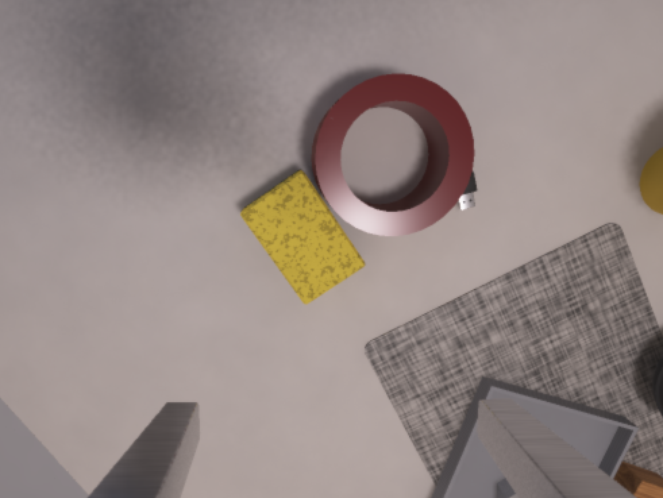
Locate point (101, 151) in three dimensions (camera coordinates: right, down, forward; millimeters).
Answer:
(-181, -76, 350)

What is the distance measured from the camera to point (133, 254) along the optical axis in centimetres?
36.9

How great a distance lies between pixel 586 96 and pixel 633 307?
184 millimetres

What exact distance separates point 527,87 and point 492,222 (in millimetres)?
108

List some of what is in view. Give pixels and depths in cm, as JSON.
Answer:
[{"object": "tray", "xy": [473, 479], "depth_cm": 43.9}, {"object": "sponge", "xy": [303, 236], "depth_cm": 35.3}, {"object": "block", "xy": [647, 486], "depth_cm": 42.8}]

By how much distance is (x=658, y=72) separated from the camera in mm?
382

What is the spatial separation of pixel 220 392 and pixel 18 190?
9.25 inches

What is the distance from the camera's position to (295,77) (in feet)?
1.162

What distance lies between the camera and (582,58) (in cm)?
37.4

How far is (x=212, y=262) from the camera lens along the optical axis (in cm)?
37.7

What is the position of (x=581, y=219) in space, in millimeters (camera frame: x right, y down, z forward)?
(205, -25, 401)

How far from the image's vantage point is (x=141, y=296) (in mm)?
377

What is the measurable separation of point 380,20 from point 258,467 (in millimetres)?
392

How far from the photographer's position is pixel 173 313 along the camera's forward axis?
38.3 cm

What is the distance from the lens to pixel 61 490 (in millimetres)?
1255
